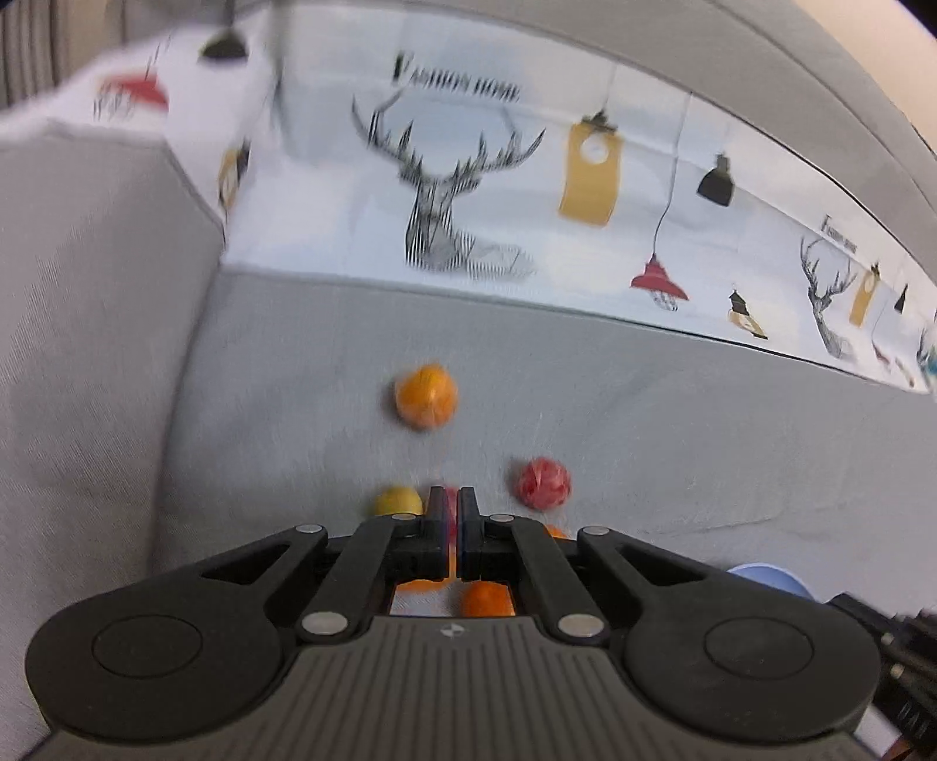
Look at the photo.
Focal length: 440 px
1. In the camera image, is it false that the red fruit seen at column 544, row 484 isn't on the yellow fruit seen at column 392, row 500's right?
Yes
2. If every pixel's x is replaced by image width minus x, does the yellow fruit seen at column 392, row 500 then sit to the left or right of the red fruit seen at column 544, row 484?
Right
